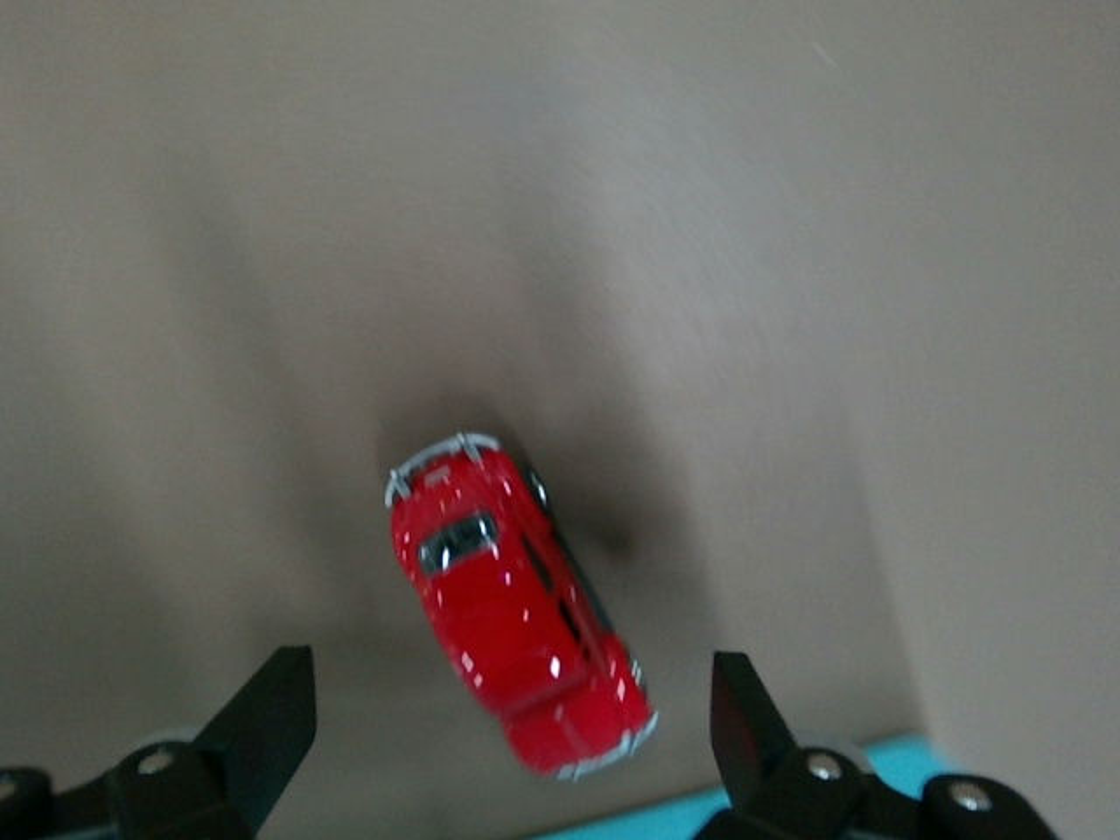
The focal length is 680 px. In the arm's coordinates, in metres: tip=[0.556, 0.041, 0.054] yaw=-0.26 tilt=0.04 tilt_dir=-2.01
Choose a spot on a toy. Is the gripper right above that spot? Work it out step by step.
Toy: at (522, 629)
Going straight down, the gripper lands at: (522, 644)
Gap right in the image ~ 0.000 m
Gap up in the image ~ 0.003 m
Image right, in the arm's axes = (cos(yaw), sin(yaw)) = (cos(-0.26), sin(-0.26)) = (0.966, -0.257)
Image up, in the arm's axes = (-sin(yaw), cos(yaw)) = (0.257, 0.966)
Move = gap right * image right + gap up * image up = 0.000 * (0.966, -0.257) + 0.003 * (0.257, 0.966) = (0.001, 0.003) m
Target = tip + move = (0.556, 0.041) + (0.001, 0.003) = (0.557, 0.044) m
Distance to move = sqrt(0.001**2 + 0.003**2) = 0.003 m
Lined up (within 0.02 m)? 0.003 < 0.02, so yes
